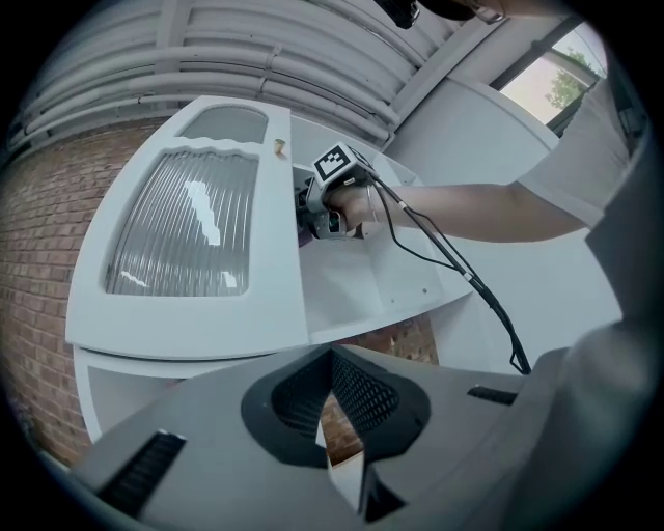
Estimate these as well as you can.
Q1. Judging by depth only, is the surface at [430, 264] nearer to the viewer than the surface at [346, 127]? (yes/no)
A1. Yes

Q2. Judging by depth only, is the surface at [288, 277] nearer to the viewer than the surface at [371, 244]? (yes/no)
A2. Yes

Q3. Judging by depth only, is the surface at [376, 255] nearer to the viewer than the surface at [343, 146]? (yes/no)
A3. No

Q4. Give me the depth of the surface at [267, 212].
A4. 19.7 centimeters

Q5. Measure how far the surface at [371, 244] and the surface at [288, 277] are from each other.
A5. 50.9 centimeters

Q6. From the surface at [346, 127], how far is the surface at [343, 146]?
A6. 117.1 centimeters

